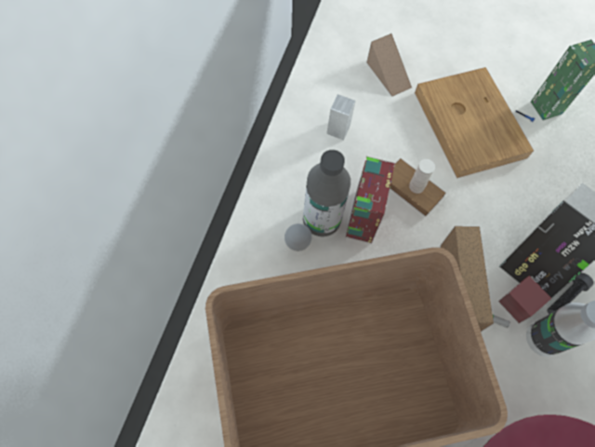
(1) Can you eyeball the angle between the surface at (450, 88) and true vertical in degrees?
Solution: 90 degrees
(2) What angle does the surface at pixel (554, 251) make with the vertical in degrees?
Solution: 31 degrees
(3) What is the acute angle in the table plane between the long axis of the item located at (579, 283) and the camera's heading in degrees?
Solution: 46 degrees
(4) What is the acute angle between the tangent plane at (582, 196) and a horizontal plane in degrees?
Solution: 0 degrees
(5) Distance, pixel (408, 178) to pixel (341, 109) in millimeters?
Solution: 147mm
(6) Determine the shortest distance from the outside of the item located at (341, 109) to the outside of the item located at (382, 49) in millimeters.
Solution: 95mm
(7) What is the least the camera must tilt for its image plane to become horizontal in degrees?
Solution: 24 degrees
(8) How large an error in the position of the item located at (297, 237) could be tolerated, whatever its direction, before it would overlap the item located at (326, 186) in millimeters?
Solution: 5mm
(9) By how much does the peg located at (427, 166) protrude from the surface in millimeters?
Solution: 61mm
